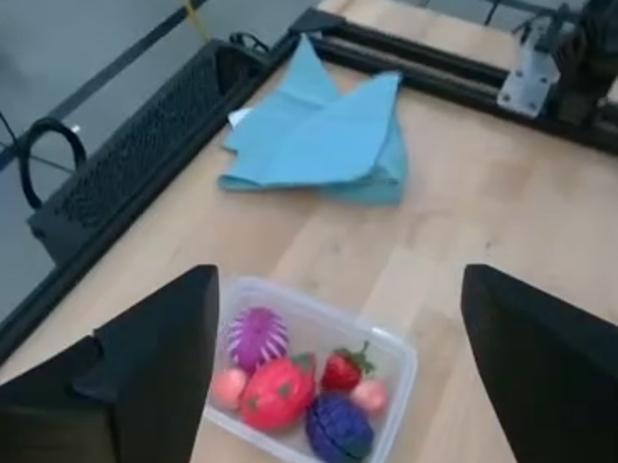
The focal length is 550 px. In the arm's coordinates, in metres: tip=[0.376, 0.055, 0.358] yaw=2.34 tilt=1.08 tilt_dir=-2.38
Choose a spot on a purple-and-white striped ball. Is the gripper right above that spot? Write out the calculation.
Purple-and-white striped ball: pixel (260, 330)
Where the gripper would land: below the picture
Offset right in the picture ≈ -0.037 m
Offset up in the picture ≈ 0.161 m
Picture right, in the arm's axes = (cos(yaw), sin(yaw)) = (cos(2.34), sin(2.34)) = (-0.696, 0.718)
Picture up, in the arm's axes = (-sin(yaw), cos(yaw)) = (-0.718, -0.696)
Move = offset right × picture right + offset up × picture up = -0.037 × (-0.696, 0.718) + 0.161 × (-0.718, -0.696) = (-0.090, -0.139) m
New position = tip + move = (0.376, 0.055) + (-0.090, -0.139) = (0.286, -0.084) m
Distance to move = √((-0.090)² + (-0.139)²) = 0.166 m
Lined up (within 0.02 m)? 0.166 ≥ 0.02, so no
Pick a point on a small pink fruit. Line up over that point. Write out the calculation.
Small pink fruit: pixel (229, 379)
Where the gripper would land: below the picture
Offset right in the picture ≈ -0.061 m
Offset up in the picture ≈ 0.126 m
Picture right, in the arm's axes = (cos(yaw), sin(yaw)) = (cos(2.34), sin(2.34)) = (-0.696, 0.718)
Picture up, in the arm's axes = (-sin(yaw), cos(yaw)) = (-0.718, -0.696)
Move = offset right × picture right + offset up × picture up = -0.061 × (-0.696, 0.718) + 0.126 × (-0.718, -0.696) = (-0.048, -0.131) m
New position = tip + move = (0.376, 0.055) + (-0.048, -0.131) = (0.328, -0.076) m
Distance to move = √((-0.048)² + (-0.131)²) = 0.140 m
Lined up before moving (within 0.02 m)? 0.140 ≥ 0.02, so no
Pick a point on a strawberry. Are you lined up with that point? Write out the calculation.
Strawberry: pixel (349, 364)
Where the gripper would land: below the picture
Offset right in the picture ≈ 0.037 m
Offset up in the picture ≈ 0.138 m
Picture right, in the arm's axes = (cos(yaw), sin(yaw)) = (cos(2.34), sin(2.34)) = (-0.696, 0.718)
Picture up, in the arm's axes = (-sin(yaw), cos(yaw)) = (-0.718, -0.696)
Move = offset right × picture right + offset up × picture up = 0.037 × (-0.696, 0.718) + 0.138 × (-0.718, -0.696) = (-0.125, -0.069) m
New position = tip + move = (0.376, 0.055) + (-0.125, -0.069) = (0.251, -0.014) m
Distance to move = √((-0.125)² + (-0.069)²) = 0.143 m
Lined up (within 0.02 m)? 0.143 ≥ 0.02, so no
